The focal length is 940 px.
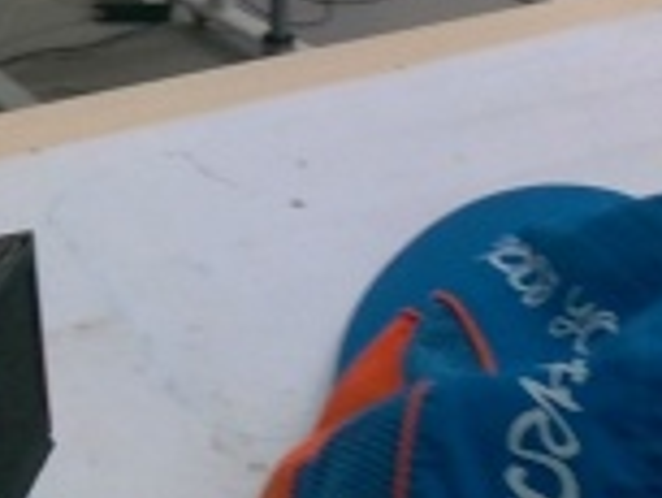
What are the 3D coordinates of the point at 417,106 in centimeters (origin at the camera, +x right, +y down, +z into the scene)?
(4.2, -7.1, 47.1)

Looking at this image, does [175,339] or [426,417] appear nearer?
[426,417]

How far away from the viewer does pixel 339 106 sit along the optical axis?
0.467 metres

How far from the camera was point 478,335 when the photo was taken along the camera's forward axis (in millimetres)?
258

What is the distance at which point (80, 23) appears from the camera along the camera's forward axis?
2.208 meters

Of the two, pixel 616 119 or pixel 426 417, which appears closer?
pixel 426 417

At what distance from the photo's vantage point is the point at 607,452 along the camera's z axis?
178 mm

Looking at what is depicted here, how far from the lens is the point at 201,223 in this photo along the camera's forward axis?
376 millimetres

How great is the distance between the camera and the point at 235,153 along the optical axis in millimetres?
424

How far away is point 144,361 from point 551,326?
131 mm

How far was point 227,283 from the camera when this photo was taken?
0.342 m

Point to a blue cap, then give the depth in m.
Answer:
[586, 487], 0.178 m

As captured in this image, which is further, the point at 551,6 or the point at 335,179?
the point at 551,6

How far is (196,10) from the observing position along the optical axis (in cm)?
225.5

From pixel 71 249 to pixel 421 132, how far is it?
0.178 metres

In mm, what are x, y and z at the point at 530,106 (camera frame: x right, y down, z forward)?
(99, -72, 476)

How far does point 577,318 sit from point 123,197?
0.208 meters

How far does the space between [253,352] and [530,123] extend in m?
0.215
